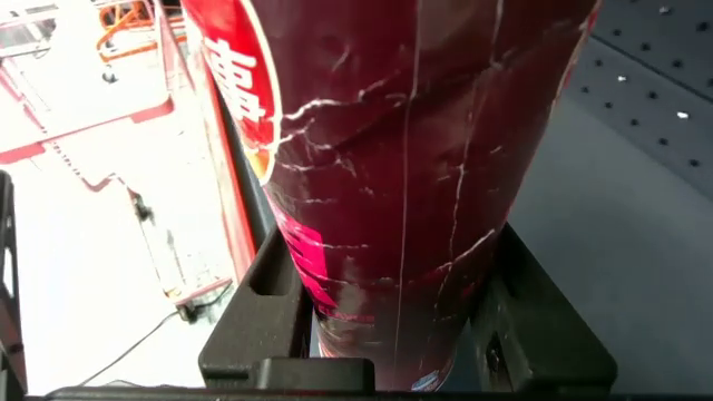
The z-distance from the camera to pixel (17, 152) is 0.64m.
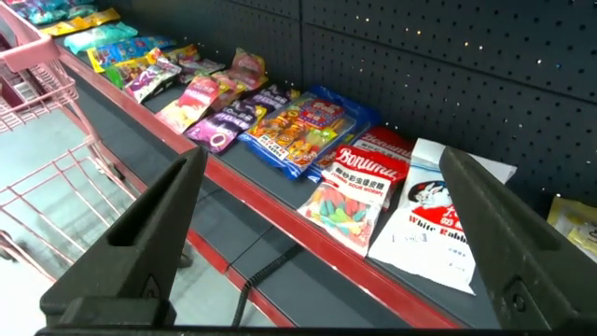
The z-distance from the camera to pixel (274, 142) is 0.57m.
